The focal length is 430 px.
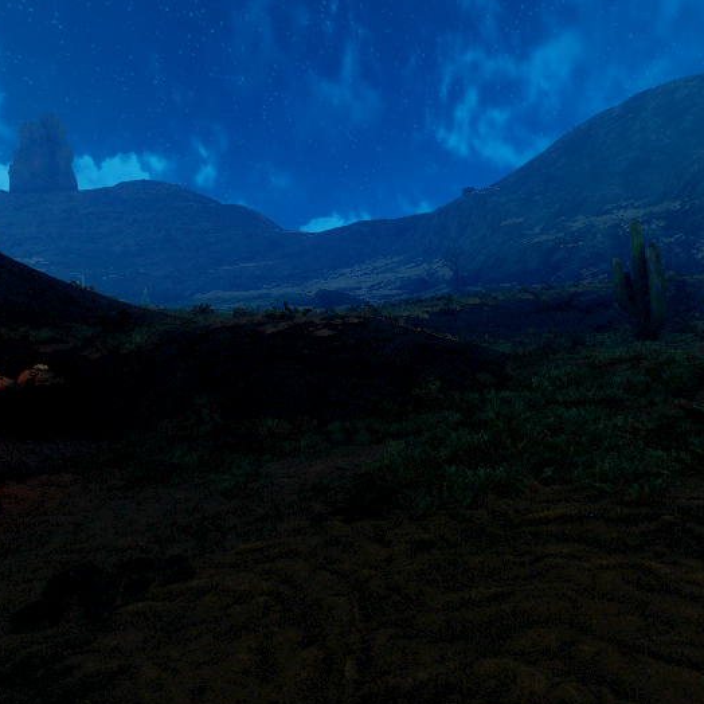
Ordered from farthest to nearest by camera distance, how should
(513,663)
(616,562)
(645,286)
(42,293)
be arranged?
(645,286)
(42,293)
(616,562)
(513,663)

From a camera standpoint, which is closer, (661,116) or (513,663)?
(513,663)

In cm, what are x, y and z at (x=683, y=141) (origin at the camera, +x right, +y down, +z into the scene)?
(4739, -3008, 5784)

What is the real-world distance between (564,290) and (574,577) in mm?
24722

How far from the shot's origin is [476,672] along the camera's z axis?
1.33 metres

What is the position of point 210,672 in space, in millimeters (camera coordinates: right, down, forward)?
(-486, 1110, 1575)

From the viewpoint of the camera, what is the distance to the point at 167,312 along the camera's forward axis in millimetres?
14084

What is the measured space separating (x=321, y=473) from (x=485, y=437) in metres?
1.65

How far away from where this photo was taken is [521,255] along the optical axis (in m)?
53.2

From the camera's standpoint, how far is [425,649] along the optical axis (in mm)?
1473

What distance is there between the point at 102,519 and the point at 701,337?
42.8 ft

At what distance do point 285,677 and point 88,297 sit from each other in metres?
13.4

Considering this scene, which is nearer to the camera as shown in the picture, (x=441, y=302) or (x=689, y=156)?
(x=441, y=302)

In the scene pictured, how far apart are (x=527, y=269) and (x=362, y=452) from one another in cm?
5144

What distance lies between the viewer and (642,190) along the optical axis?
56.5m

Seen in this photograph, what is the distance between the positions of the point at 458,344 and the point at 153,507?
7.42 m

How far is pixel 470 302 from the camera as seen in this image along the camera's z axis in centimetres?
2288

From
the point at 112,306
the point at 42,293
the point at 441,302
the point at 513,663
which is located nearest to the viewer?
the point at 513,663

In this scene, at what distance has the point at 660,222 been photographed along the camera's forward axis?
143 feet

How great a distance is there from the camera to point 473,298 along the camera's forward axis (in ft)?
76.7

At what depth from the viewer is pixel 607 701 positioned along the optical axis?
1.15 metres

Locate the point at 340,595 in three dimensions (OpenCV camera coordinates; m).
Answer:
(-0.04, 1.05, 1.92)

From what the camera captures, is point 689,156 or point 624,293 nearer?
point 624,293
